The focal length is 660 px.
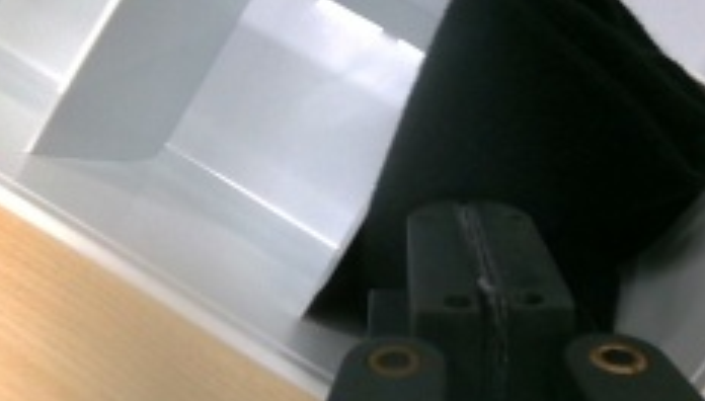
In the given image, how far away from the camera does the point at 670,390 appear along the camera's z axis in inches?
2.44

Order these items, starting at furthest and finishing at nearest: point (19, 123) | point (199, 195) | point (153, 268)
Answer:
point (199, 195), point (19, 123), point (153, 268)

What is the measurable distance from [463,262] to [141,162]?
0.375ft

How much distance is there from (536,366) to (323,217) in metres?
0.11

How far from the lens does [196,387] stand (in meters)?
0.18

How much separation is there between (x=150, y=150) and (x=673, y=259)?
0.430 feet

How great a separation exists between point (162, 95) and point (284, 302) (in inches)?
3.12

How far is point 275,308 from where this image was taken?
108 millimetres

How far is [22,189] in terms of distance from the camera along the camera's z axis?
4.51 inches

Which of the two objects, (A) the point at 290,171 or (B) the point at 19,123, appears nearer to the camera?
(B) the point at 19,123

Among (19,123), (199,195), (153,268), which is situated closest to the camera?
(153,268)

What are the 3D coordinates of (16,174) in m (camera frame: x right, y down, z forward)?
(-0.058, -0.004, 0.120)

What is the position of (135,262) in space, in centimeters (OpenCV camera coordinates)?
(-3.5, 1.0, 11.0)

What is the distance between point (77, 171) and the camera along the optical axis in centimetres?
14.1

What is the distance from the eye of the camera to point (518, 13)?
0.10 metres

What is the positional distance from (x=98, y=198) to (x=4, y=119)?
3.5 cm

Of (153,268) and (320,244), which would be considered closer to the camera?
(153,268)

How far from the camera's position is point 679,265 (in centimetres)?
13.0

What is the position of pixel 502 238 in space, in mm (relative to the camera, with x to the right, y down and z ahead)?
(21, 5, 90)

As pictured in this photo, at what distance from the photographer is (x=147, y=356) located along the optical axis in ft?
0.61

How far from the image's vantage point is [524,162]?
9.8cm

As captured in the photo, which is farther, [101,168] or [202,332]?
[202,332]

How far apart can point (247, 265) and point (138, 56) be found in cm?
5.3
